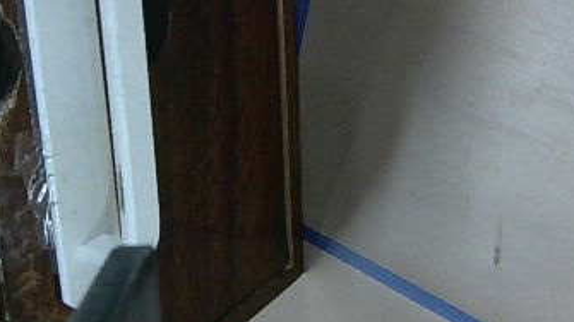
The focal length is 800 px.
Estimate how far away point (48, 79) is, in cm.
27.2
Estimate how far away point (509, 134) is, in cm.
37.6
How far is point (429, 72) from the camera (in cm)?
39.0
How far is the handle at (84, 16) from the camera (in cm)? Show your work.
Physical size ≈ 3.8 cm
Edge pixels: (27, 24), (141, 10)
Size in the image = √((141 − 27)² + (24 − 10)²) = 115 px
Distance = focal length × physical size / size in the image = 800 × 3.8 / 115 = 26.4 cm
